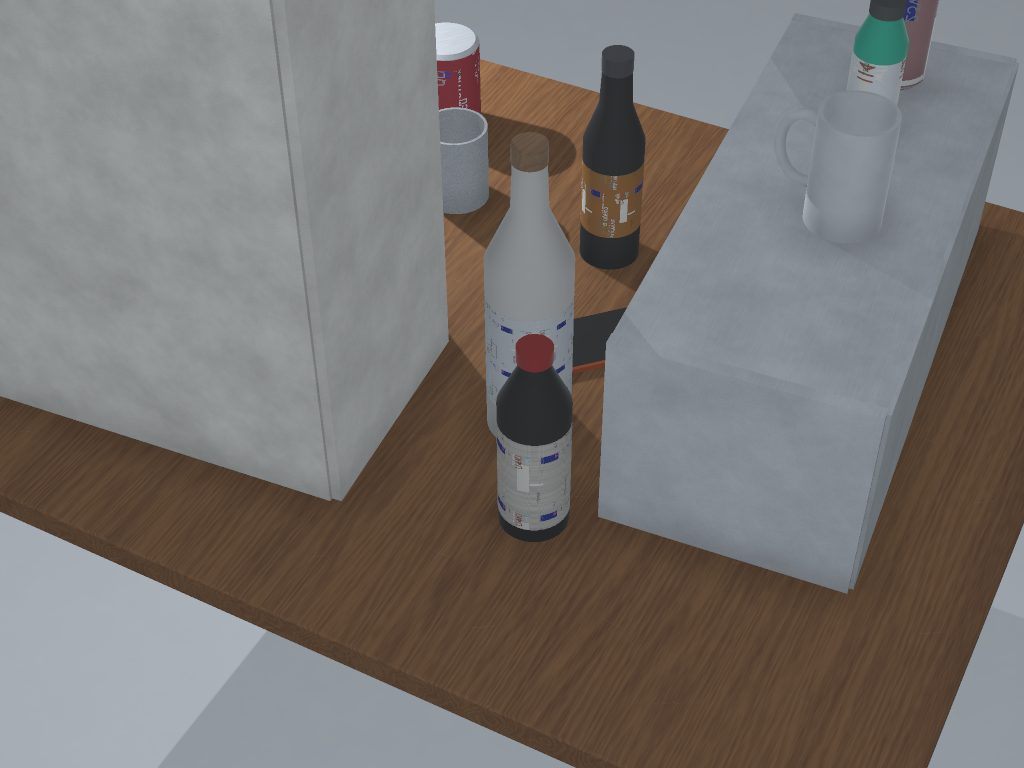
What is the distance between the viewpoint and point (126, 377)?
1.381 meters

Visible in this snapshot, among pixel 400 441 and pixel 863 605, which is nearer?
pixel 863 605

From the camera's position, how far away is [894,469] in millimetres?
1396

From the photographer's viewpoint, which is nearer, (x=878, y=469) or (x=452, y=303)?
(x=878, y=469)

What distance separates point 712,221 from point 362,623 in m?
0.440

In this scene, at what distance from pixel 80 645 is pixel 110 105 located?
141.4 cm

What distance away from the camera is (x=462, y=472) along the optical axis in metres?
1.404

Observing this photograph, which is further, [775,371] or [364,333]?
[364,333]

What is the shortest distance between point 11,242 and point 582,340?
1.718 feet

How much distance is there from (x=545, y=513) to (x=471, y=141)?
1.528 feet

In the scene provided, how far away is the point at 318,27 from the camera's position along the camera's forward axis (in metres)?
1.104

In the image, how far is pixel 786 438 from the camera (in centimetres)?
121.8

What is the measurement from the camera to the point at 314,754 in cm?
226.2

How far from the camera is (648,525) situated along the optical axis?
1.347 m

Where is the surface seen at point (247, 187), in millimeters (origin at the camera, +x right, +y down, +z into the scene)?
(-193, -144, 1170)

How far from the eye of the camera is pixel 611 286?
1588 millimetres

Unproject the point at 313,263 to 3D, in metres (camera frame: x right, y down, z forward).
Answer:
(-0.149, -0.090, 1.200)
